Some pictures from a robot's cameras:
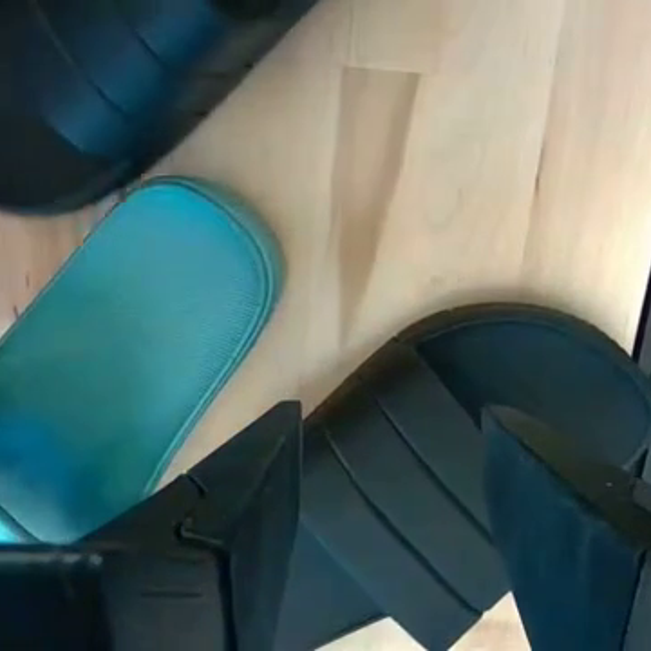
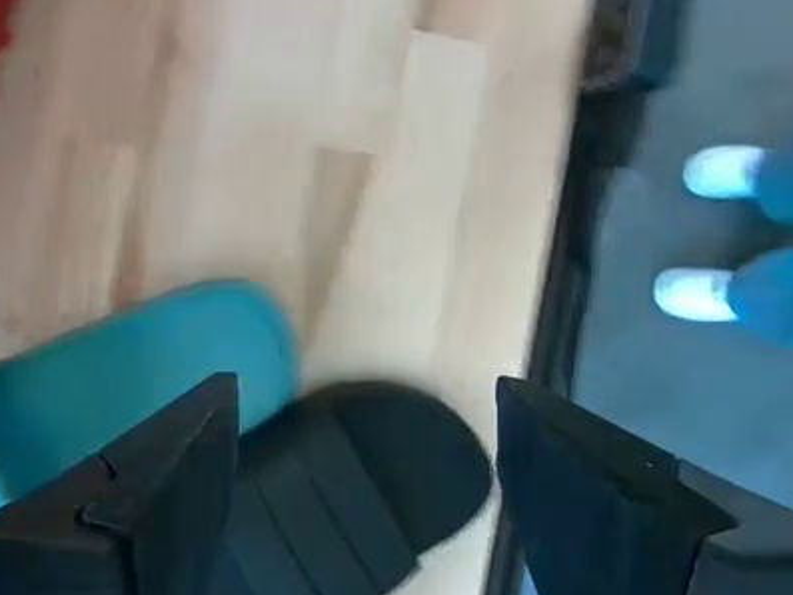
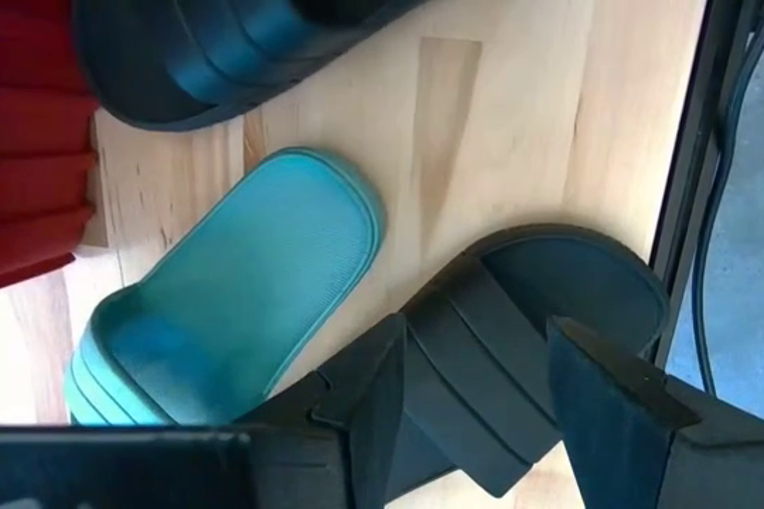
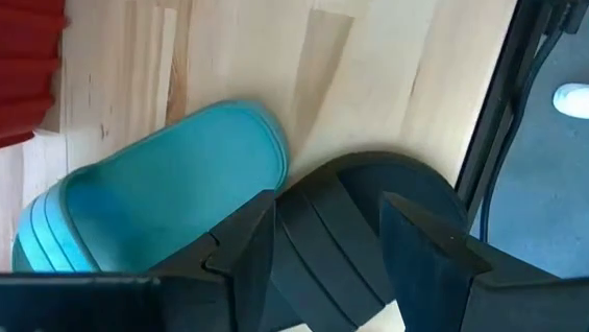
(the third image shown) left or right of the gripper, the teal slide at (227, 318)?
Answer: My answer: left.
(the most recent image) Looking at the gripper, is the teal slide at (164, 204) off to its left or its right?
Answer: Hmm, left.
